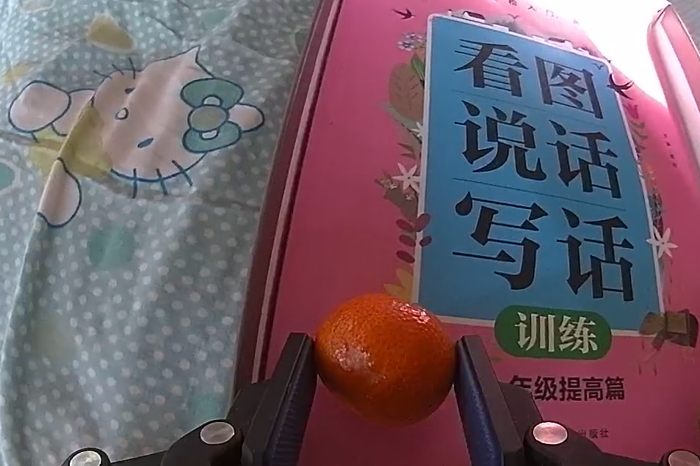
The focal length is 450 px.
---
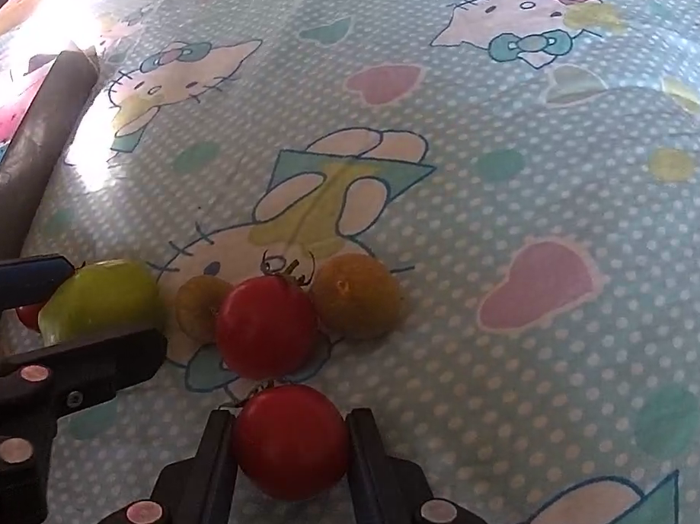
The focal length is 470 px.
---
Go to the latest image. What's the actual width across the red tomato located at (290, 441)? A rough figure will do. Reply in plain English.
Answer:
I'd put it at 27 millimetres.
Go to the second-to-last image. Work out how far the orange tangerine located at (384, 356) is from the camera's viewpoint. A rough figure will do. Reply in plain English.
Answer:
That's 105 millimetres.
